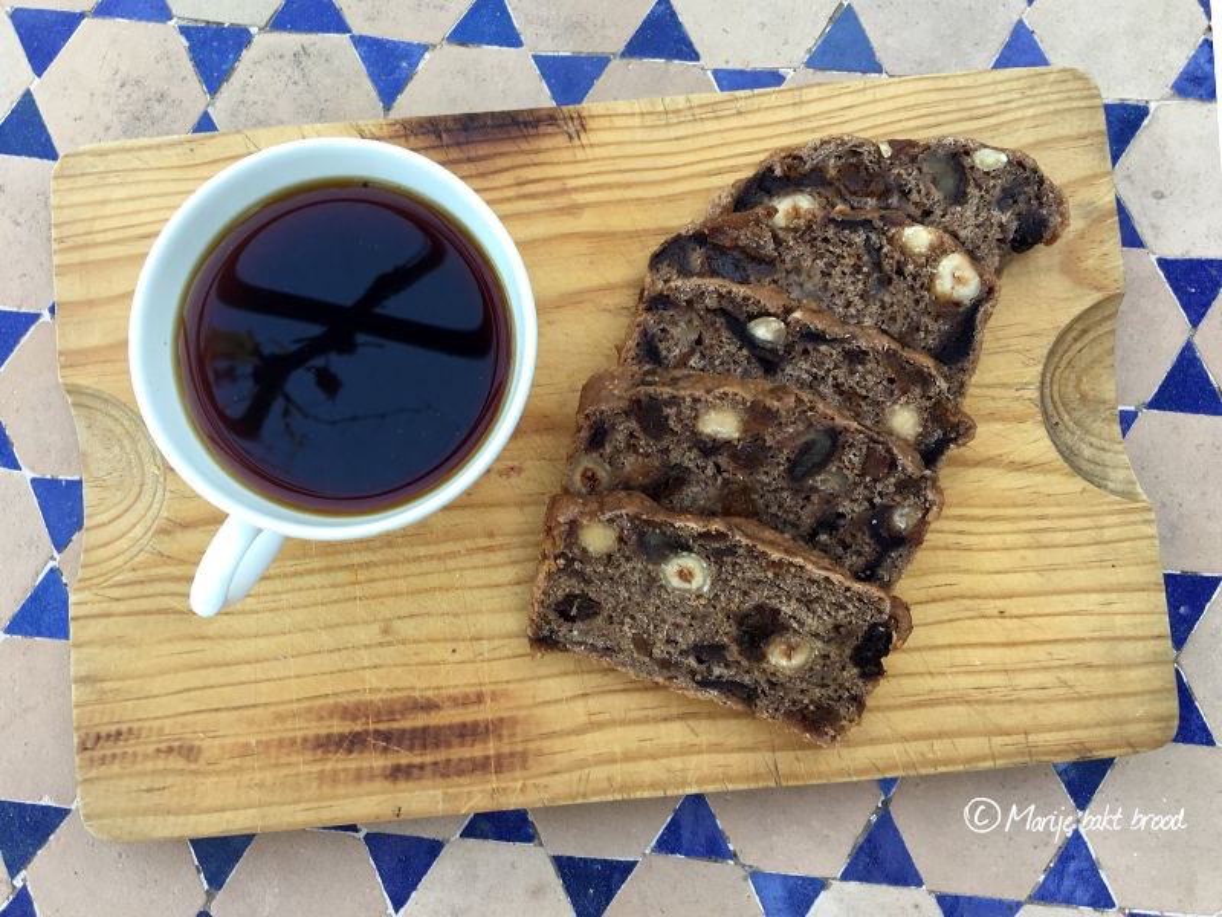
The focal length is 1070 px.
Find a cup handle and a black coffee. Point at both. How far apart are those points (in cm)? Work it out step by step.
Cup handle: at (232, 564), depth ≈ 22.6 cm
Black coffee: at (344, 347), depth ≈ 24.5 cm
Gap in the image plane ≈ 5.1 cm
Depth gap = 24.5 - 22.6 = 1.9 cm
Total distance = √(gap in the image plane² + depth gap²) = √(5.1² + 1.9²) = 5.4 cm
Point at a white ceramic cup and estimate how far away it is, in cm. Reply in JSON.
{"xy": [161, 346], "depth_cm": 23.2}
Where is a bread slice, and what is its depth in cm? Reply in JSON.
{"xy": [756, 462], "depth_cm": 28.5}
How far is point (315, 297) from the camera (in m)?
0.244
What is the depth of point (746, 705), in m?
0.299
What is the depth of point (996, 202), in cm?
29.8
